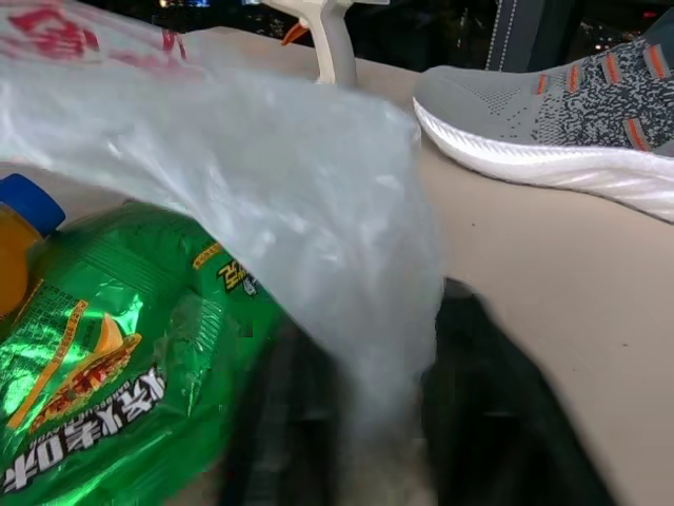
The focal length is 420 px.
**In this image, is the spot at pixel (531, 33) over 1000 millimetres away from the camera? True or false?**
False

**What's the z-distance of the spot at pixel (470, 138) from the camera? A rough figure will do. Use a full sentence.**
By my estimate, the spot at pixel (470, 138) is 274 millimetres from the camera.

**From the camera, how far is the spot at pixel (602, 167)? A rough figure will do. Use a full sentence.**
From where the picture was taken, the spot at pixel (602, 167) is about 245 millimetres away.

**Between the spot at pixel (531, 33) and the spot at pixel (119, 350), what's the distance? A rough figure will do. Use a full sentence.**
Measured point to point, the spot at pixel (531, 33) and the spot at pixel (119, 350) are 679 millimetres apart.

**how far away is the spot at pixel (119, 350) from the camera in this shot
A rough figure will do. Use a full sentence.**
From the viewpoint of this photo, the spot at pixel (119, 350) is 90 millimetres away.

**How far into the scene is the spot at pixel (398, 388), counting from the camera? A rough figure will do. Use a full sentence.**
In this image, the depth of the spot at pixel (398, 388) is roughly 67 millimetres.

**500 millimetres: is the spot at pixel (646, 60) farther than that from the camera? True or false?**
False

